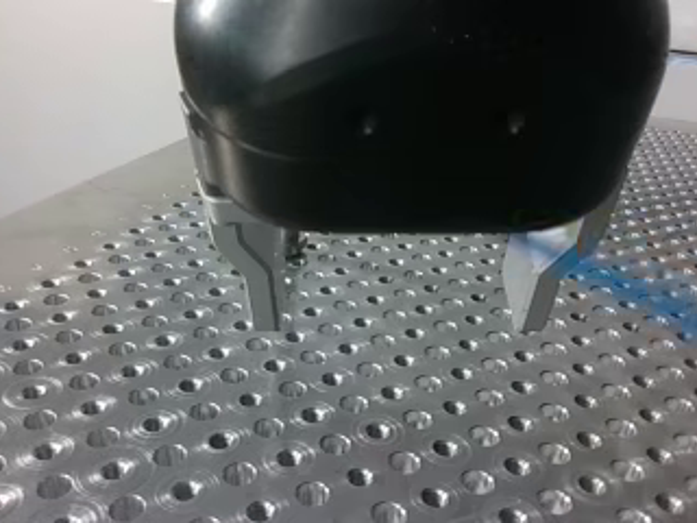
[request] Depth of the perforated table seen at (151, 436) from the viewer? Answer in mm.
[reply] Roughly 182mm from the viewpoint.
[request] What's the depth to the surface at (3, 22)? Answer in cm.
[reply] Roughly 137.1cm.
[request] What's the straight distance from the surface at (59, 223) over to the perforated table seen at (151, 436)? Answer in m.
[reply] I'd say 0.167m.
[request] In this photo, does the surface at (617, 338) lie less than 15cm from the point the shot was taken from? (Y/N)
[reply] N
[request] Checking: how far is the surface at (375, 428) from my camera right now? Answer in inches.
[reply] 7.6in.
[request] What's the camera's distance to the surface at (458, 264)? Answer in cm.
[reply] 30.8cm, roughly.
